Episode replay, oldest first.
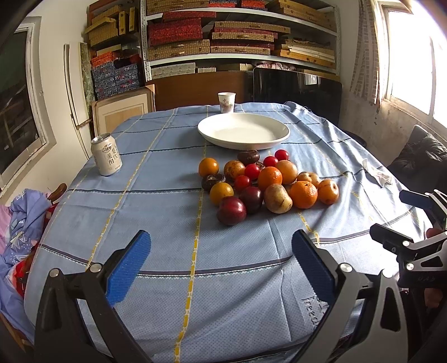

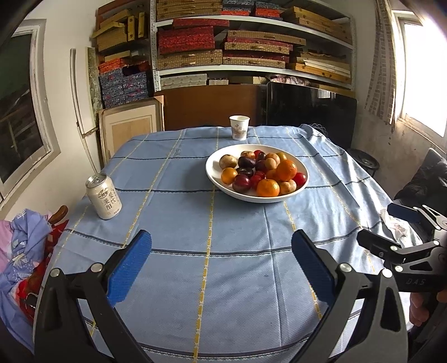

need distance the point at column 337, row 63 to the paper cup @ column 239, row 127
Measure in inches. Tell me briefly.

58.8 inches or so.

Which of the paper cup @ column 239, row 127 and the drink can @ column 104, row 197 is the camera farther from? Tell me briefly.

The paper cup.

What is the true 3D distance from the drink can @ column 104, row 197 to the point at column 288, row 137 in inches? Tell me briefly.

Somewhere around 27.0 inches.

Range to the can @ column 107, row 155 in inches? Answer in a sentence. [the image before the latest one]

It's about 12.8 inches away.

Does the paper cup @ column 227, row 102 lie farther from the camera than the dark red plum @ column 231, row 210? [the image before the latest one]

yes

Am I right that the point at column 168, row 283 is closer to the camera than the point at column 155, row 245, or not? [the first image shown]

yes

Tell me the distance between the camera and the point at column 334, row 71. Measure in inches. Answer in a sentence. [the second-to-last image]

It's about 49.0 inches away.

